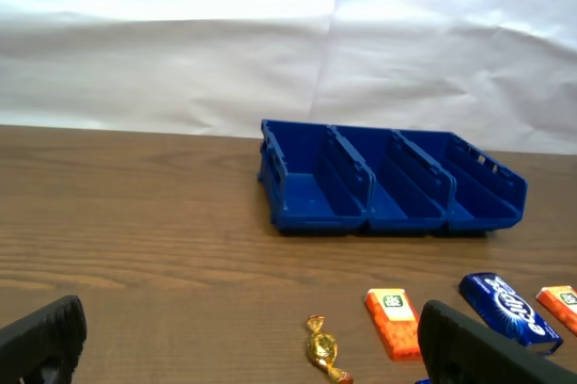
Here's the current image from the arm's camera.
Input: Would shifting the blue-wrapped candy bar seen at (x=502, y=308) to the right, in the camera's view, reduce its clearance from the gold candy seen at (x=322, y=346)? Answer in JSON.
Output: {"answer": "no"}
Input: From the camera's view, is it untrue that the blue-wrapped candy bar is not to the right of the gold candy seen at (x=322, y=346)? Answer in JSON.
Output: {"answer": "yes"}
